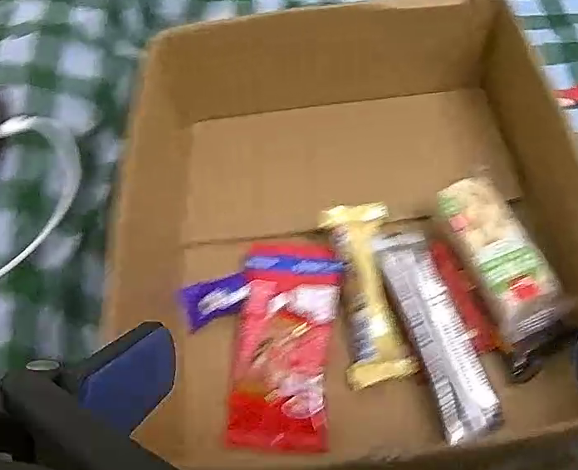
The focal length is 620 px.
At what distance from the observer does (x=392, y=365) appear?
1.233 ft

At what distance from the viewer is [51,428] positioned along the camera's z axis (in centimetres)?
8.1

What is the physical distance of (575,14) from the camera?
58.1cm

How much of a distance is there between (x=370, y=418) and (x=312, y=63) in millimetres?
285

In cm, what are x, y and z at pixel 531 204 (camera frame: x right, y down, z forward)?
(17.9, -2.1, 43.2)

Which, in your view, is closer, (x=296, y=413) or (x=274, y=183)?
(x=296, y=413)

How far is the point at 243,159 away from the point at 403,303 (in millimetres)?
201

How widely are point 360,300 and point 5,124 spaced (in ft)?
0.86

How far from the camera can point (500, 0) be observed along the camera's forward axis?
42.8 centimetres

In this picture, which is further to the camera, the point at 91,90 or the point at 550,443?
the point at 91,90

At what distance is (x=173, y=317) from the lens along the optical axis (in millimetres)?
418

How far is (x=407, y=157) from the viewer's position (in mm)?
484

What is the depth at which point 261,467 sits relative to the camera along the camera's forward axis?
0.27 m

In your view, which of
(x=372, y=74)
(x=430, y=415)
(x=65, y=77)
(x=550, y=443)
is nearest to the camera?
(x=550, y=443)

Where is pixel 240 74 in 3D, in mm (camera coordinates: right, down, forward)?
(-42, -132, 498)

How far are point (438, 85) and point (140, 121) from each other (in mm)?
256

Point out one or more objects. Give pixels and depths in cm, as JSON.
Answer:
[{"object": "cardboard box", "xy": [315, 157], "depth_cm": 49.9}, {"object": "red packet", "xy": [286, 356], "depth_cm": 38.5}, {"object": "green label", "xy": [502, 269], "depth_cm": 36.2}, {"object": "small purple wrapper", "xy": [211, 298], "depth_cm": 42.1}, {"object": "yellow bar", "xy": [369, 294], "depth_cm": 38.3}, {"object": "silver bar", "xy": [439, 331], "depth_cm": 35.8}]

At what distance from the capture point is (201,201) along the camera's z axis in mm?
489
